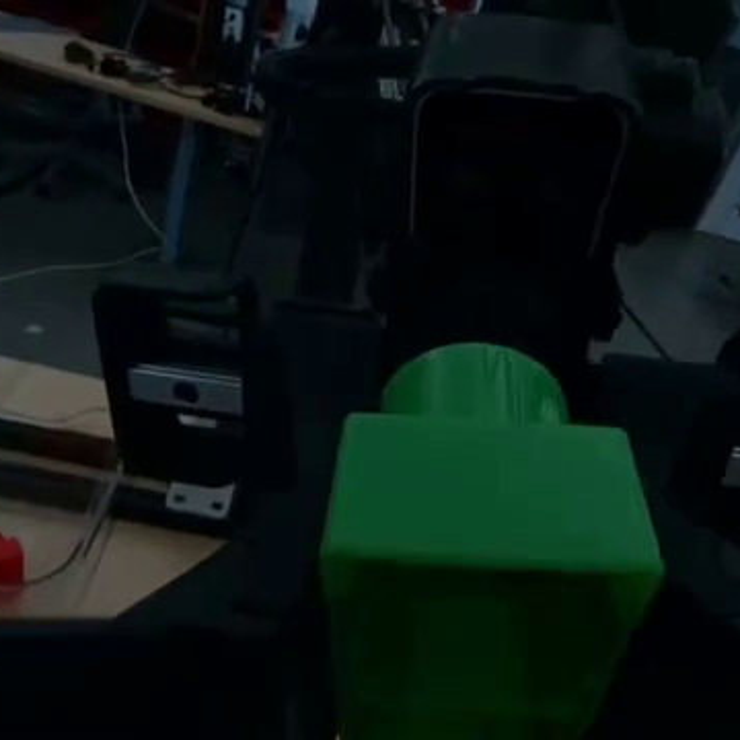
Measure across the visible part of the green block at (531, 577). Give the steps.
Real size ≈ 3.6 cm
Edges: (323, 577), (660, 577)
Size in the image = 660 - 323 = 337 px
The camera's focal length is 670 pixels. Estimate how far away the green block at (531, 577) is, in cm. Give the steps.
Distance from the camera = focal length · real size / size in the image = 670 · 3.6 / 337 = 7.2 cm
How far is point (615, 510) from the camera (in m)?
0.074
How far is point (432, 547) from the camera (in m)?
0.070
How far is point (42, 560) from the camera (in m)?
0.473
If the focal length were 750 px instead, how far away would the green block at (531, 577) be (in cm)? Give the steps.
Distance from the camera = focal length · real size / size in the image = 750 · 3.6 / 337 = 8.0 cm
